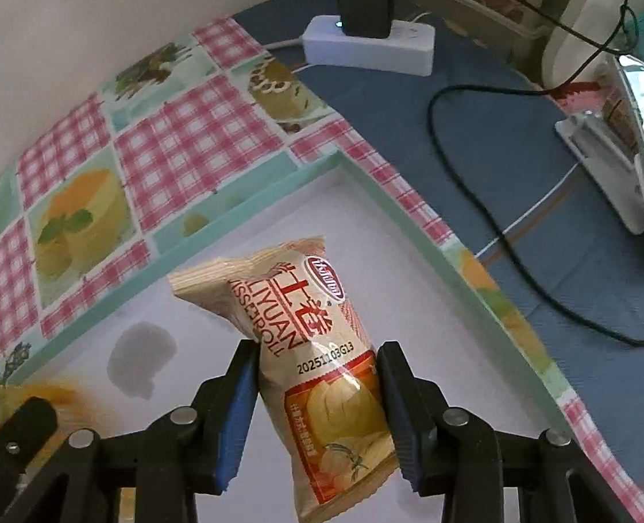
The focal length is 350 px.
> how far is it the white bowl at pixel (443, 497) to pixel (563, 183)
not in this picture
> How far into the scene is pixel (72, 104), counting from the camera?
294 mm
> Any power strip in view? True or false?
true
> What's the depth to pixel (326, 126)?
242 mm
